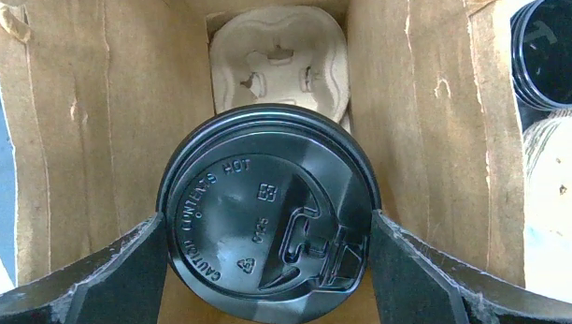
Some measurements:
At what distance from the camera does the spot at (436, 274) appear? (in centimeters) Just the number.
9.0

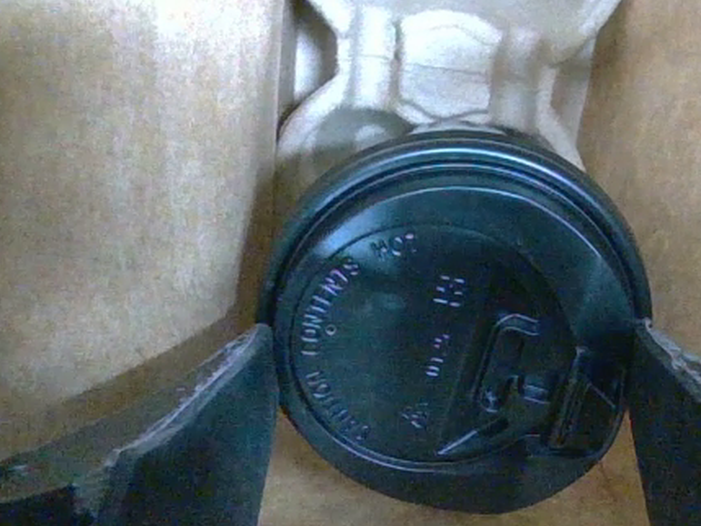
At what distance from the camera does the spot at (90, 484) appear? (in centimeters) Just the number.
7.7

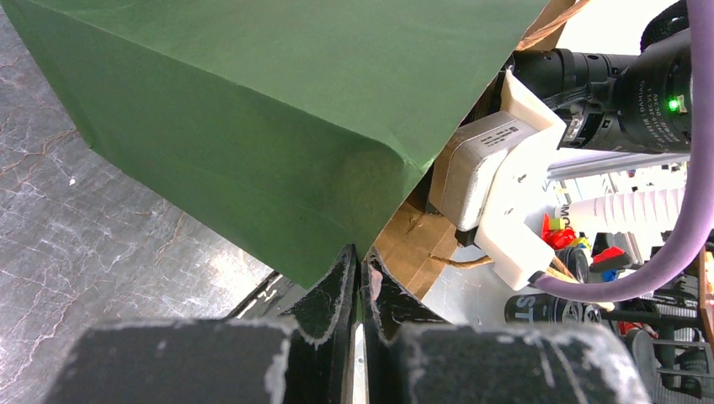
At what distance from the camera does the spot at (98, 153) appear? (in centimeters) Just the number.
27.3

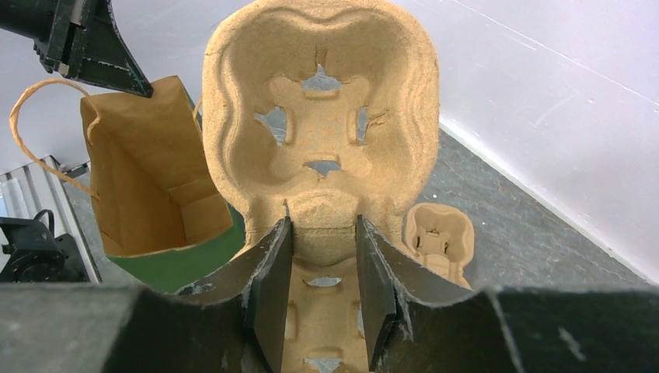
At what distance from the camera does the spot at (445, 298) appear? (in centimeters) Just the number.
6.8

